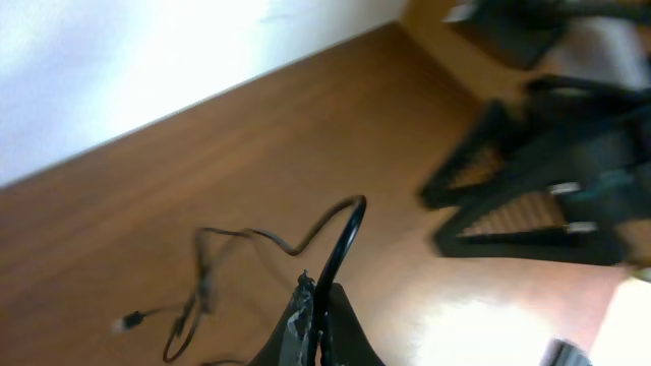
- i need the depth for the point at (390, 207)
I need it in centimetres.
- 61.2 centimetres
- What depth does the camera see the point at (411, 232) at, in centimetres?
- 60.0 centimetres
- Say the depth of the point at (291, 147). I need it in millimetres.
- 615 millimetres
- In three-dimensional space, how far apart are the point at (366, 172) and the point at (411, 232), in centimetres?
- 13.9 centimetres
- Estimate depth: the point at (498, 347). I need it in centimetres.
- 54.3 centimetres
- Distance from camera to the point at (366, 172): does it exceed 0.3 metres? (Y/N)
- Y
